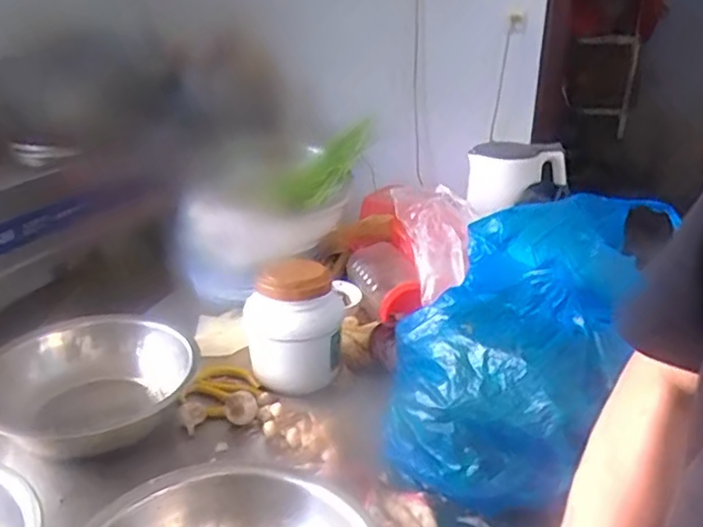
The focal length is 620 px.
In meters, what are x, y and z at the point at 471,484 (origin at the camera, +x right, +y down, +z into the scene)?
(0.122, 0.226, 0.648)

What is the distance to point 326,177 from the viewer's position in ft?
3.84

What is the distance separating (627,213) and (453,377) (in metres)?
0.33

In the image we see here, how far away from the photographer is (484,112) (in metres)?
2.83

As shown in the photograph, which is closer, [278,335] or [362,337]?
[278,335]

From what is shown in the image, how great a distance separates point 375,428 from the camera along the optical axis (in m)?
0.78

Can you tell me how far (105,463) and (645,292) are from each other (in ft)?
2.13

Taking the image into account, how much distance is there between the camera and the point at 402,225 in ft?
3.47

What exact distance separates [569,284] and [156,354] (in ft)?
1.80

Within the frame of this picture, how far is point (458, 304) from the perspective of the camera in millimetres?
701

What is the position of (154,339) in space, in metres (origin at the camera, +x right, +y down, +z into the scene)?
(-0.283, 0.109, 0.883)

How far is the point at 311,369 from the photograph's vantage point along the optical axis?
83.9cm

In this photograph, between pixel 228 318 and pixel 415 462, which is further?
pixel 228 318

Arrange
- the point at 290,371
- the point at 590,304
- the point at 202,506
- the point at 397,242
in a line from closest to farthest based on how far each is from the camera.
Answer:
the point at 202,506 → the point at 590,304 → the point at 290,371 → the point at 397,242

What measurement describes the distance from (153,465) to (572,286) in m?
0.55

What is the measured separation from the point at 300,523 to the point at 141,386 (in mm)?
388

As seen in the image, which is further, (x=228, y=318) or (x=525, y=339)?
(x=228, y=318)

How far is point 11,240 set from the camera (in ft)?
5.93

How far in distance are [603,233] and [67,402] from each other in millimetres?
740

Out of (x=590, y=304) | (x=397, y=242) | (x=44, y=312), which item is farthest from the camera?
(x=44, y=312)

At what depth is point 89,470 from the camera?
0.74 metres

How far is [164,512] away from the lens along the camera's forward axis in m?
0.59

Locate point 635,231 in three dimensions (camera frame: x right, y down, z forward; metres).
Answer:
(0.339, -0.038, 0.771)
